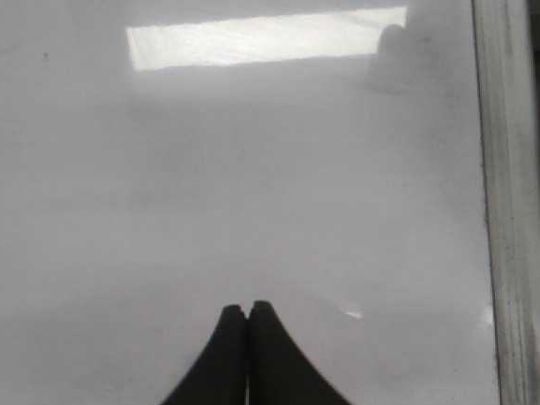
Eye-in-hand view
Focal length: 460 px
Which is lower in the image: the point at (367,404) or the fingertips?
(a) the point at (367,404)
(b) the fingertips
(a)

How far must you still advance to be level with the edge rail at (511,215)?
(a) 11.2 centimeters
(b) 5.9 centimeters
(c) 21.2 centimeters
(b)

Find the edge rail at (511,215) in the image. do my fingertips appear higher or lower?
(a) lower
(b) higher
(a)

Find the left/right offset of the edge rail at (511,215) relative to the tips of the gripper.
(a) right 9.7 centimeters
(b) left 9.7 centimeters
(a)

